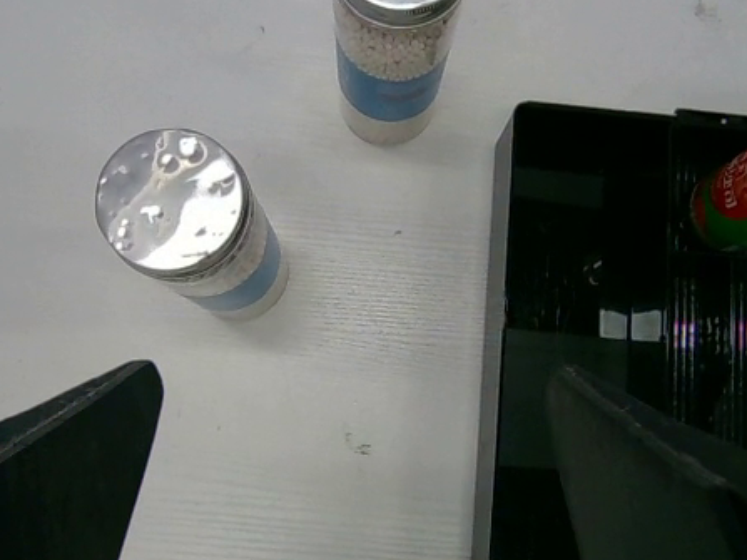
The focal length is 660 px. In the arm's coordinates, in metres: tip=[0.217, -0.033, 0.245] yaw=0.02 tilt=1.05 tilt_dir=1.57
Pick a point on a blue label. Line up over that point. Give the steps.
Blue label: at (381, 99)
Where the gripper would land: (353, 397)
Error right in the image: about 0.013 m
Error up in the image: about 0.152 m
Image right, in the arm's axes = (cos(yaw), sin(yaw)) = (cos(0.02), sin(0.02)) = (1.000, 0.020)
Image up, in the arm's axes = (-sin(yaw), cos(yaw)) = (-0.020, 1.000)
Move = error right * image right + error up * image up = 0.013 * (1.000, 0.020) + 0.152 * (-0.020, 1.000) = (0.010, 0.152) m
Goal = tip + move = (0.217, -0.033) + (0.010, 0.152) = (0.227, 0.119) m
Length of the move = sqrt(0.010^2 + 0.152^2) = 0.152 m
Lined up already (within 0.02 m)? 0.152 >= 0.02, so no
